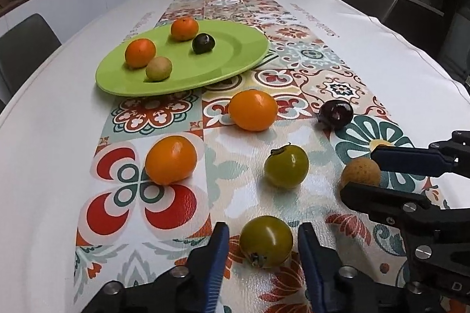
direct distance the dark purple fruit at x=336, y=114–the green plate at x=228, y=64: 0.132m
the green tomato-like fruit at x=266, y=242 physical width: 0.027m
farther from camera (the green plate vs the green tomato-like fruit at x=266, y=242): the green plate
